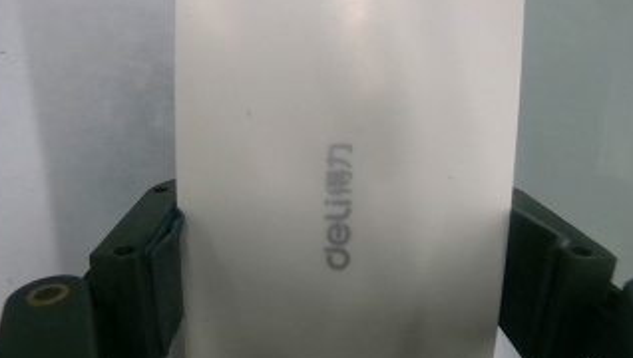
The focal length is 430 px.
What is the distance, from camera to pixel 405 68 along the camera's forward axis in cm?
7.8

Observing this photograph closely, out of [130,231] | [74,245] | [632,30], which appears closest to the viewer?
[130,231]

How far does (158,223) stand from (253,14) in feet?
0.134

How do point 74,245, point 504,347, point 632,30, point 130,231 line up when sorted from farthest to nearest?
1. point 632,30
2. point 504,347
3. point 74,245
4. point 130,231

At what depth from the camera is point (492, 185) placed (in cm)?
8.2

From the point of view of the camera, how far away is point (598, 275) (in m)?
0.071

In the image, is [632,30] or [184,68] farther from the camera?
[632,30]

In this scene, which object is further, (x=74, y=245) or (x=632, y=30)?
(x=632, y=30)

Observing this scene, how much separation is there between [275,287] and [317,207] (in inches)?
0.69

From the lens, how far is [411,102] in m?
0.079

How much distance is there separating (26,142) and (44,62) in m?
0.026

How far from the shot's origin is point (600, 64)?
197mm

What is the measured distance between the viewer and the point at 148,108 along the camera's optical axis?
13.4 cm

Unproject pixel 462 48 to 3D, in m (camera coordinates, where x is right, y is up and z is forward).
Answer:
(0.026, 0.023, 0.079)

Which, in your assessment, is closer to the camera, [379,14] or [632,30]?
[379,14]

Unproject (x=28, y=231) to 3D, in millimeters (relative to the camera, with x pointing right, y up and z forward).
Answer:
(-76, -14, 110)

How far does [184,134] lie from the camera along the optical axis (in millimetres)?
80

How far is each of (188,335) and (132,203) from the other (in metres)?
0.051

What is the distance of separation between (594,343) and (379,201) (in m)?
0.042

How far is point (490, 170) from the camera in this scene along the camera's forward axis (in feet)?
0.268

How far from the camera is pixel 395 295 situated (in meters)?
0.083

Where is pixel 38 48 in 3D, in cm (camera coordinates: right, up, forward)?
(-8.3, 3.9, 12.6)

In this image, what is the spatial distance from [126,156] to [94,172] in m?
0.010
